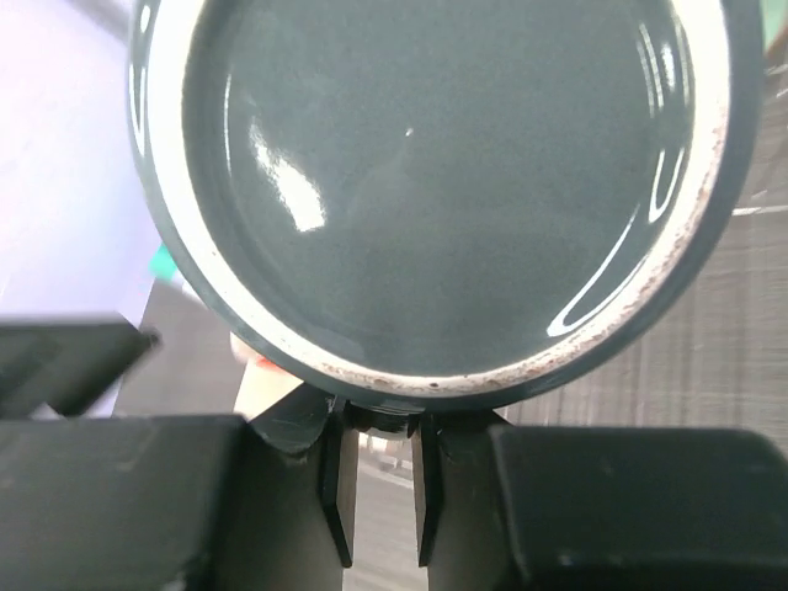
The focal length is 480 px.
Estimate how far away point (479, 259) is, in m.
0.079
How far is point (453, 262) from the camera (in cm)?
7.9
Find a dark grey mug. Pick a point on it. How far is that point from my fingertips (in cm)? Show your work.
Where the fingertips would meet: pixel (386, 353), depth ≈ 14.9 cm
Dark grey mug: pixel (436, 202), depth ≈ 7.8 cm
Ahead = object depth - fingertip depth = 7.8 - 14.9 = -7.1 cm
Right of the fingertips ≈ 0.9 cm
Down from the fingertips ≈ -3.3 cm
Distance = √(ahead² + right² + down²) = √((-7.1)² + 0.9² + (-3.3)²) = 7.9 cm
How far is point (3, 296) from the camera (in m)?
0.631
